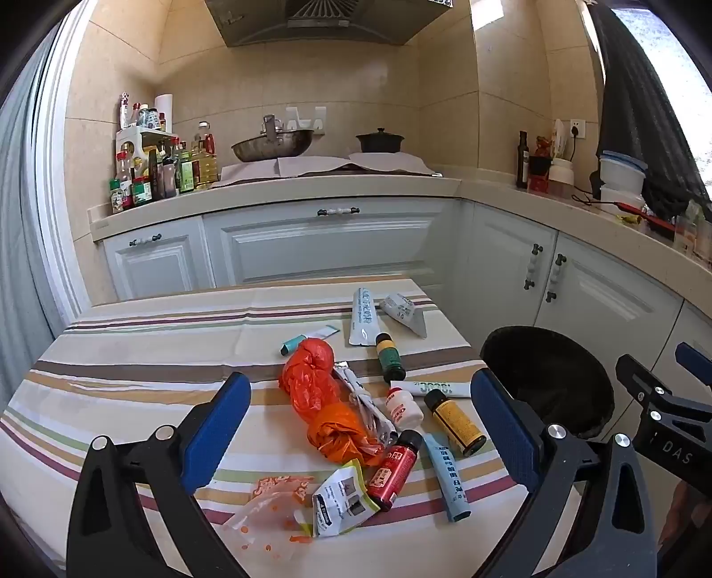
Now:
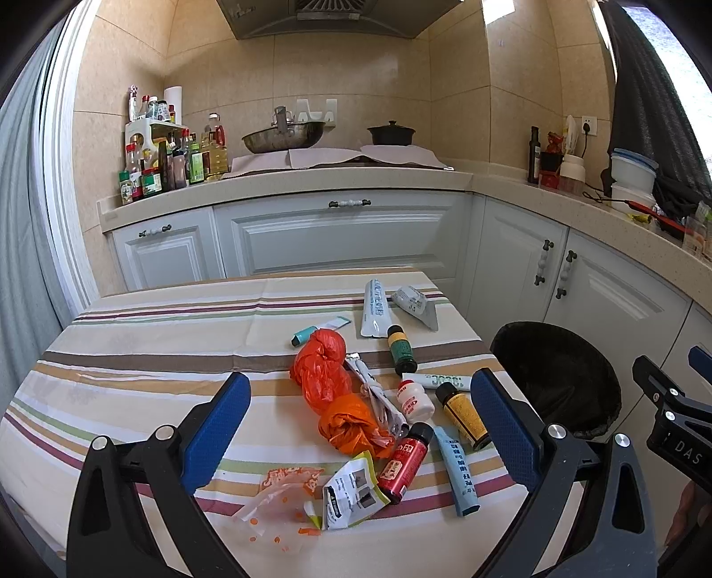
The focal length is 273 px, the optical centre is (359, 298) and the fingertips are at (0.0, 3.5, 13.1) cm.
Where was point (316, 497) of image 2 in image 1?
[306, 506]
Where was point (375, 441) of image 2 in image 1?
[364, 449]
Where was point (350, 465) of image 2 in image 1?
[339, 473]
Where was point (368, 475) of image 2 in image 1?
[357, 482]
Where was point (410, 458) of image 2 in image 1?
[400, 465]
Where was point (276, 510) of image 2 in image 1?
[267, 519]
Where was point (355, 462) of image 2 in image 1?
[344, 470]
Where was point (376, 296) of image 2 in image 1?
[364, 304]
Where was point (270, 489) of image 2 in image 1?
[260, 498]
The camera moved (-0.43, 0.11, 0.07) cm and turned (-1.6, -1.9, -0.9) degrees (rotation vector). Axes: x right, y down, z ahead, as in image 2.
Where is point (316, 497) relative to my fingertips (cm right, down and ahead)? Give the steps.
In image 1: (306, 506)
Lens distortion: too large to triangulate
Depth by eye: about 14.9 cm
Right of the camera: about -3.0 cm
Down from the camera: about 13.7 cm
From the fingertips = (right, down, depth) - fingertips = (-3.0, 13.7, 14.9) - (0.0, 3.5, 13.1) = (-3.0, 10.2, 1.8) cm
Would the fingertips close on that exact spot? no
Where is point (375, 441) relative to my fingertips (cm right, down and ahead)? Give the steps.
In image 1: (364, 449)
Lens distortion: too large to triangulate
Depth by eye: about 18.6 cm
Right of the camera: about 1.2 cm
Down from the camera: about 10.8 cm
From the fingertips = (right, down, depth) - fingertips = (1.2, 10.8, 18.6) - (0.0, 3.5, 13.1) = (1.2, 7.3, 5.5) cm
Would the fingertips close on that exact spot? no
